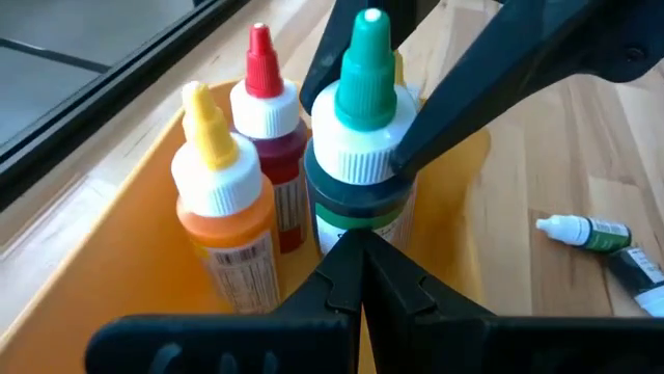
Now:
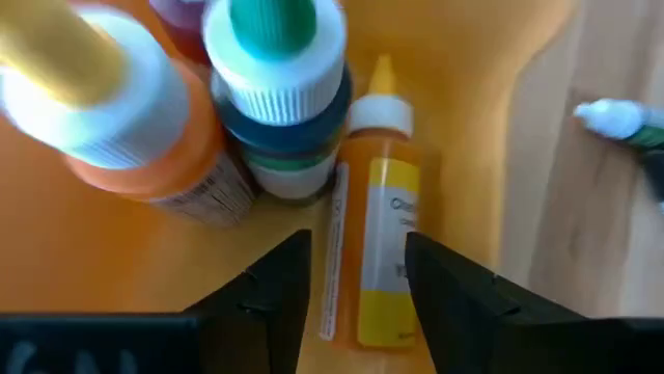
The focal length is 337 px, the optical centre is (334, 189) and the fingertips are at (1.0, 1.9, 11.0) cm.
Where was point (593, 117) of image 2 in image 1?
[551, 228]
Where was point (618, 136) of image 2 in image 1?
[576, 242]
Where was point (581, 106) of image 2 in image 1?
[539, 221]
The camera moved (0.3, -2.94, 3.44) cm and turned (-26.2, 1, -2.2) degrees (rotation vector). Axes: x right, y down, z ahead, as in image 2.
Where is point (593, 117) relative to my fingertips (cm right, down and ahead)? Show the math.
Match in image 1: (551, 228)
Lens distortion: small
With the camera's turn undone = (551, 228) rotated by (26.2, -1, 2.2) degrees = (554, 78)
Shift in x = 554 - 593 = -39 px
Pixels from centre = 554 - 334 = 220 px
Depth = (focal length * move right - pixels from centre * move ahead) / shift = (337 * 0.3 - 220 * 3.44) / (-39) = (101.1 - 756.8) / (-39) = -655.7 / (-39) = 16.8 cm
Right of the camera ≈ 13.1 cm
Down from the camera ≈ -3.6 cm
Offset = (right, down, depth) - fingertips = (13.1, -3.6, 16.8) - (1.0, 1.9, 11.0) = (12.1, -5.5, 5.8) cm
Would closing now pinch that exact spot? no
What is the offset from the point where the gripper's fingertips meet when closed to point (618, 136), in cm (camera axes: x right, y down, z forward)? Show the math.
Match in image 1: (576, 242)
Lens distortion: small
With the camera's turn undone = (576, 242) rotated by (26.2, -1, 2.2) degrees = (575, 94)
Shift in x = 575 - 618 = -43 px
Pixels from centre = 575 - 334 = 241 px
Depth = (focal length * move right - pixels from centre * move ahead) / shift = (337 * 0.3 - 241 * 3.44) / (-43) = (101.1 - 829.04) / (-43) = -727.94 / (-43) = 16.9 cm
Right of the camera ≈ 14.5 cm
Down from the camera ≈ -2.7 cm
Offset = (right, down, depth) - fingertips = (14.5, -2.7, 16.9) - (1.0, 1.9, 11.0) = (13.5, -4.6, 5.9) cm
Would closing now pinch that exact spot? no
